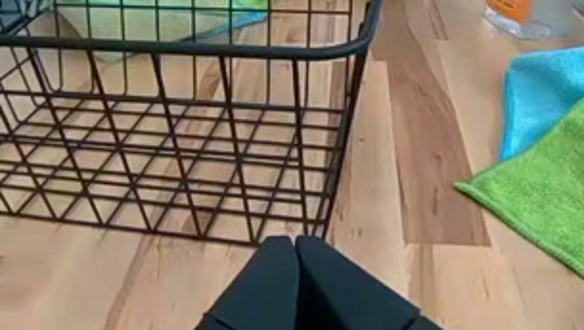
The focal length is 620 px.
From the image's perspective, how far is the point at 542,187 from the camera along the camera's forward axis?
0.36m

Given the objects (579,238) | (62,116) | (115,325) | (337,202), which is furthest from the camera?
(62,116)

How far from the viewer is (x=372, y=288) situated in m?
0.08

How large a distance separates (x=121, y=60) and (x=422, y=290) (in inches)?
13.79

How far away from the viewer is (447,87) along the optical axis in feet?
1.56

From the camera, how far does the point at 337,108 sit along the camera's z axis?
45.4cm

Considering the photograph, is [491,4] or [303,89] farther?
[491,4]

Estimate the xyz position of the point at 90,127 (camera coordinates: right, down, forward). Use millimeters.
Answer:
(-144, -27, 433)

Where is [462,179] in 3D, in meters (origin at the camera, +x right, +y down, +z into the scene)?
(0.099, 0.008, 0.373)

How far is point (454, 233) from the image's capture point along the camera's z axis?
0.33 metres

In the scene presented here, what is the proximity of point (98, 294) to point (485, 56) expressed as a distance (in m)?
0.37

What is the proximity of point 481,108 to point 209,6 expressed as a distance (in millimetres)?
251

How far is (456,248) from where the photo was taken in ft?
1.06

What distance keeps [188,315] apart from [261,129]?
6.88 inches

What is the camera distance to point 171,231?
0.34 meters

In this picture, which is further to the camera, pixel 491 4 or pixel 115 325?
pixel 491 4

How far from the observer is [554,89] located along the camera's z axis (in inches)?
16.91

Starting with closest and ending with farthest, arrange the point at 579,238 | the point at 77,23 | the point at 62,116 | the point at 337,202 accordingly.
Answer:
the point at 579,238, the point at 337,202, the point at 62,116, the point at 77,23

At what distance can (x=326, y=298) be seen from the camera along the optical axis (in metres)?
0.08

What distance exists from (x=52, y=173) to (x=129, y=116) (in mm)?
87

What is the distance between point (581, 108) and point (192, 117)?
0.25 metres

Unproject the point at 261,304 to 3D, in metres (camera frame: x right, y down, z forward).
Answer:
(-0.004, 0.017, 0.077)

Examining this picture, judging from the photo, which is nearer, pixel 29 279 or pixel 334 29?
pixel 29 279
